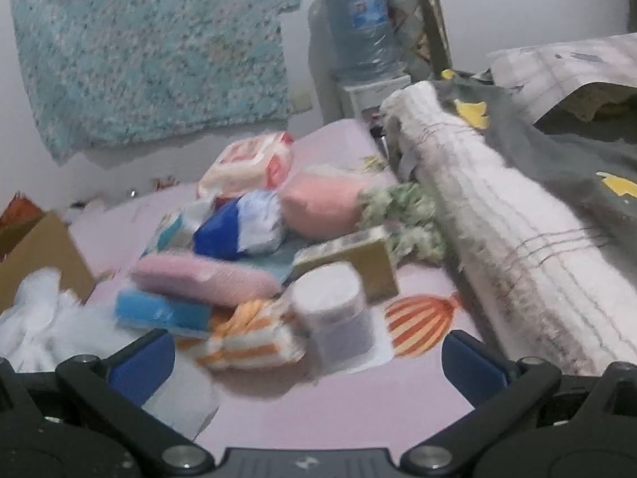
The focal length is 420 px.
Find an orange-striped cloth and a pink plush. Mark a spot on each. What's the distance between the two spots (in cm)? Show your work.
Orange-striped cloth: at (259, 338), depth ≈ 27.5 cm
Pink plush: at (181, 274), depth ≈ 28.3 cm
Gap across the image ≈ 6.9 cm
Depth gap = 28.3 - 27.5 = 0.8 cm
Straight-line distance = √(gap across the image² + depth gap²) = √(6.9² + 0.8²) = 6.9 cm
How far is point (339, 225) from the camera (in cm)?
38.3
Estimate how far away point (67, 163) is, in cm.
187.3
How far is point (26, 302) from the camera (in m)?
0.244
